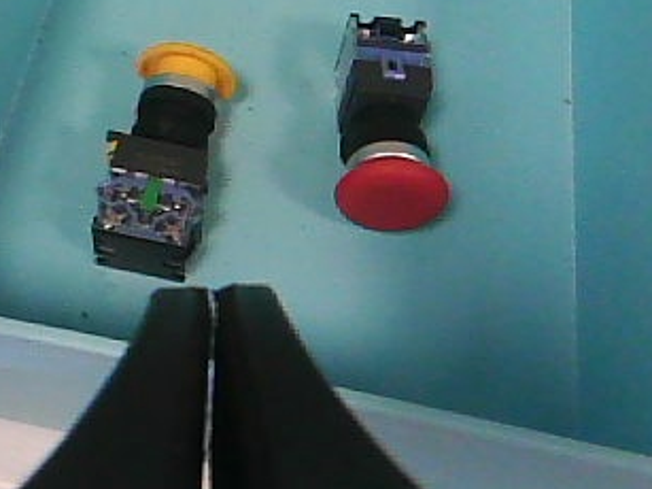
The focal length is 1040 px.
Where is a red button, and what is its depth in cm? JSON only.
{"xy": [387, 194], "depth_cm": 35.5}
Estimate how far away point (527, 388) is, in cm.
35.1
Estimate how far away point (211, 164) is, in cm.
39.4
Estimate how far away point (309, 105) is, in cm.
41.2
